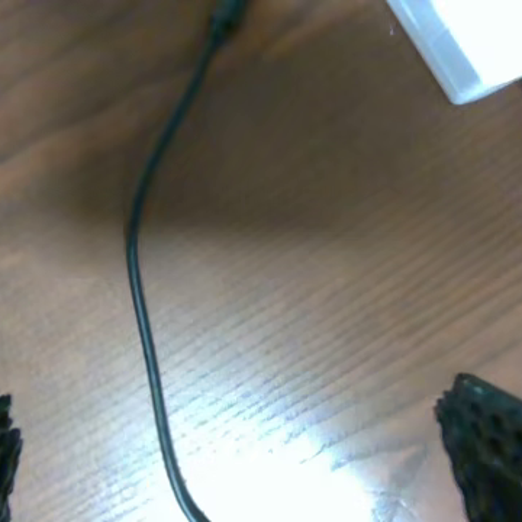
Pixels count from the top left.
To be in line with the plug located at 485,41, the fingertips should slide 11cm to the right.
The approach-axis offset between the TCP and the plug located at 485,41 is 13cm.
